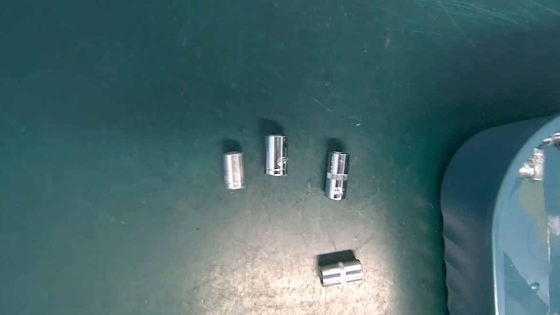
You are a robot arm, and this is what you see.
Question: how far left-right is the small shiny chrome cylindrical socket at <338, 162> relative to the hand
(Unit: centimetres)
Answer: 1.4 cm right

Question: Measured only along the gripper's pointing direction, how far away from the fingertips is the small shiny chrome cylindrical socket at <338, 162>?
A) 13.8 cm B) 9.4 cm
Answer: B) 9.4 cm

